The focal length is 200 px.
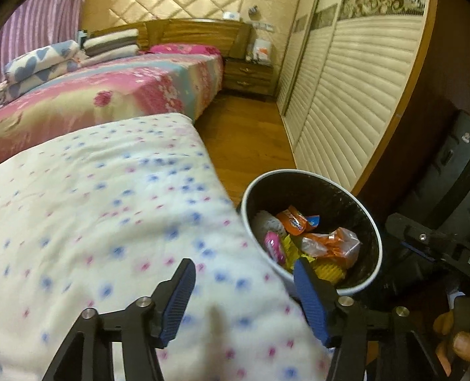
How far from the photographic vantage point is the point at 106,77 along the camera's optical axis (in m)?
0.61

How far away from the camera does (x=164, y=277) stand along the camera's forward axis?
5.67 inches

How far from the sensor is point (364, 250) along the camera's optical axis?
24.7 centimetres

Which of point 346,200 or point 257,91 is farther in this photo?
point 257,91

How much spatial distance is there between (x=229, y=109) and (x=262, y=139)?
587 millimetres

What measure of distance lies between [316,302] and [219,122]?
1.58 metres

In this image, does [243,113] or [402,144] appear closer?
[402,144]

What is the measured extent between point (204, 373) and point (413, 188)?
65.5cm

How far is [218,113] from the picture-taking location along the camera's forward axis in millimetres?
1676

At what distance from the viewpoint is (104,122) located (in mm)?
508

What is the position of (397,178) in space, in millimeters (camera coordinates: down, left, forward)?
(-48, -456, 446)

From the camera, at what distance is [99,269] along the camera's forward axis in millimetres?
136

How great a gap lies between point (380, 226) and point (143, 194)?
2.247 feet

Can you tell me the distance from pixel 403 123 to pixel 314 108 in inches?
30.34

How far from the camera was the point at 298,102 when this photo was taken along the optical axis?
1.41 metres

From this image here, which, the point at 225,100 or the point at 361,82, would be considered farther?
the point at 225,100

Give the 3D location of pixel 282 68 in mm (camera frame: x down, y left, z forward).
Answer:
(-1540, -561, 2180)

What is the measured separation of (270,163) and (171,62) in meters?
0.84

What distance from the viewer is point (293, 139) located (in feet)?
4.57

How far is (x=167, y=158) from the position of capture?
25.4 centimetres

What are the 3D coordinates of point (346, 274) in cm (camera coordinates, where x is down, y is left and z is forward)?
(12.6, -16.9, 25.9)

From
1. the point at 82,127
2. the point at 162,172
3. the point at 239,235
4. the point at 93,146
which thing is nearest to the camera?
the point at 239,235

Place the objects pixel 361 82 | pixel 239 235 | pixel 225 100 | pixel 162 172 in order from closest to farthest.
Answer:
pixel 239 235 < pixel 162 172 < pixel 361 82 < pixel 225 100
